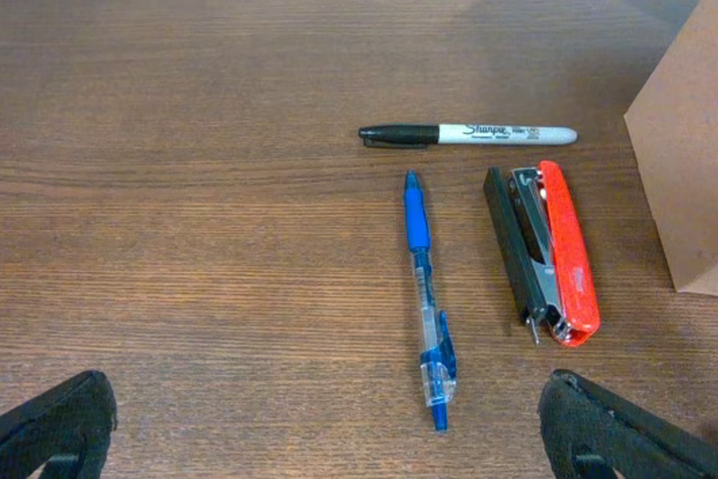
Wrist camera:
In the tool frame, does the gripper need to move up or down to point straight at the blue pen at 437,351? down
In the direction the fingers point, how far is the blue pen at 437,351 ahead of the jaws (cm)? around 8.7 cm
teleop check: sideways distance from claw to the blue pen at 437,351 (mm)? right: 49 mm
